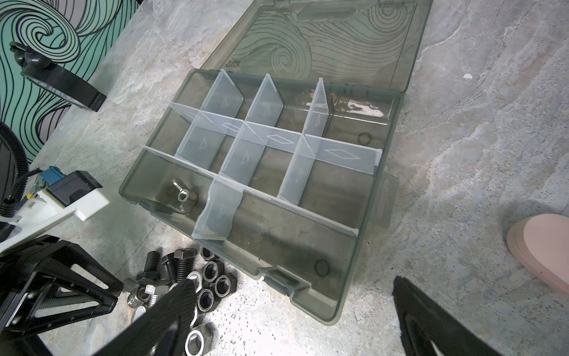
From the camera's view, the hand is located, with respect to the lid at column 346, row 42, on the left.
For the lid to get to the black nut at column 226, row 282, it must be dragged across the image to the left.
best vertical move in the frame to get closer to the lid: up
